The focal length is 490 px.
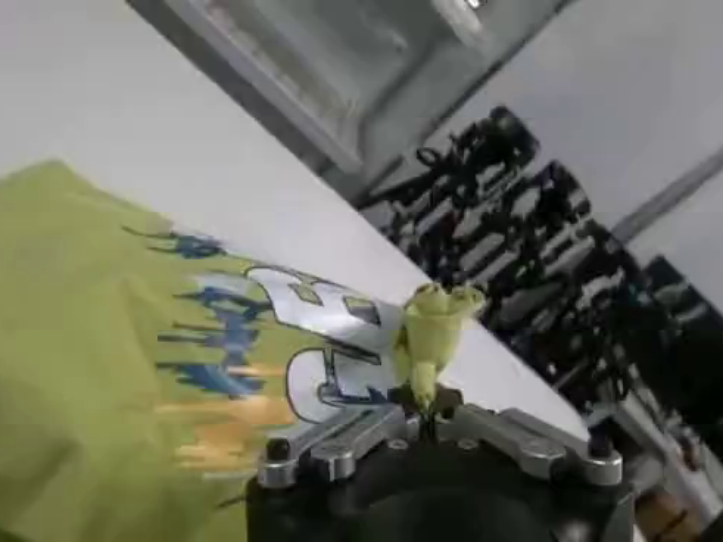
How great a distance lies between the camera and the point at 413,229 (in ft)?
4.08

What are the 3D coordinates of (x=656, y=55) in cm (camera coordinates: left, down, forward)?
(-97.3, -71.3, 153.7)

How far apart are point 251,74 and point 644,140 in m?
1.44

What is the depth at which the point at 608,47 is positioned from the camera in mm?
1516

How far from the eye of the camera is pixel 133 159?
339 mm

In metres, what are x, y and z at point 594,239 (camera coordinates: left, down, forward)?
(-0.730, -0.099, 1.472)

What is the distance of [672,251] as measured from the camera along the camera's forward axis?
6.338 ft

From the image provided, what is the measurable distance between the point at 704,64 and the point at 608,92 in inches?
13.23

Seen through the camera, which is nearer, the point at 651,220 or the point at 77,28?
the point at 77,28

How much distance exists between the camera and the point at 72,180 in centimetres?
27.6

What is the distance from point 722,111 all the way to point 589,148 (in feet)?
1.61

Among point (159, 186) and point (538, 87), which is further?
point (538, 87)

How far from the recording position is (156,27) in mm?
1217

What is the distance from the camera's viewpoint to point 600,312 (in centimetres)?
161.3

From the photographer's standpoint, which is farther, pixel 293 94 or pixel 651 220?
pixel 651 220

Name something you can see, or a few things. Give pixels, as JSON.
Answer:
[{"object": "green fabric", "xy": [436, 315]}]

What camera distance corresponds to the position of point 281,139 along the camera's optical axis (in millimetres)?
1366

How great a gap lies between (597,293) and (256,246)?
1.56 meters
